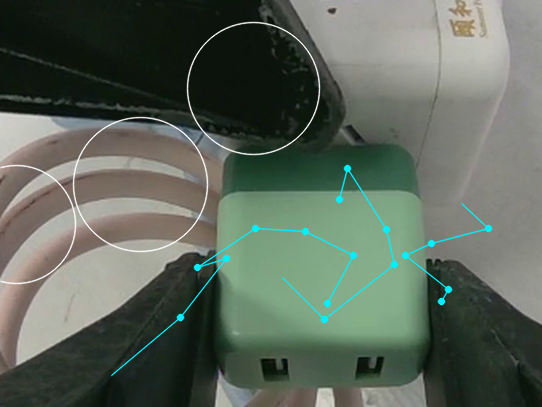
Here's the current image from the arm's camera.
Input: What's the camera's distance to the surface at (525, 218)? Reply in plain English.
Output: Looks like 211mm.
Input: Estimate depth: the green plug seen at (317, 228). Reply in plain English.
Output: Around 134mm.
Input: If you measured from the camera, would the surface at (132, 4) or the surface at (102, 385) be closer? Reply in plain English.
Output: It looks like the surface at (102, 385) is nearer.
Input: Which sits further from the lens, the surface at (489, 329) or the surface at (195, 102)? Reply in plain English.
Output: The more distant is the surface at (195, 102).
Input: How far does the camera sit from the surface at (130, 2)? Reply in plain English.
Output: About 109mm from the camera.
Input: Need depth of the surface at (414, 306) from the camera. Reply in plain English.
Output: Roughly 126mm from the viewpoint.
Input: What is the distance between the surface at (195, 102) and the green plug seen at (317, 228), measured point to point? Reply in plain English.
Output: Somewhere around 33mm.
